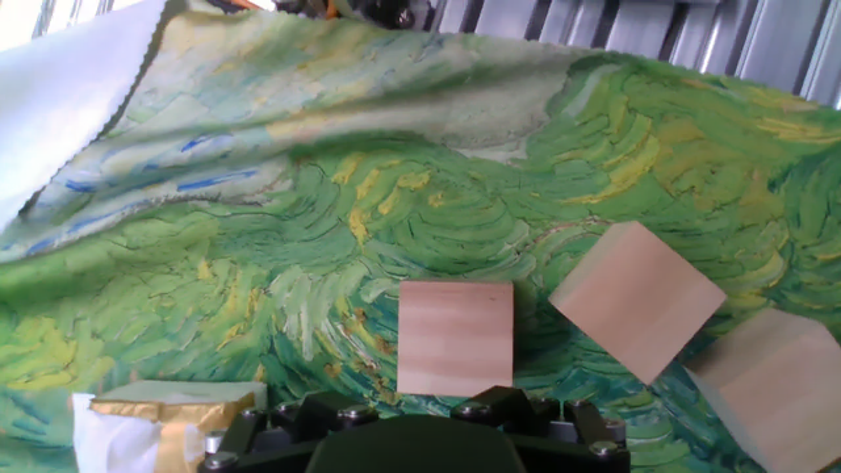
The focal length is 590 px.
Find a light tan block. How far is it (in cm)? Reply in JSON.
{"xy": [635, 296], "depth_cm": 29.9}
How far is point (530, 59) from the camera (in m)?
0.361
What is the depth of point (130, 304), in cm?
39.0
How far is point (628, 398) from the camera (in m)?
0.353
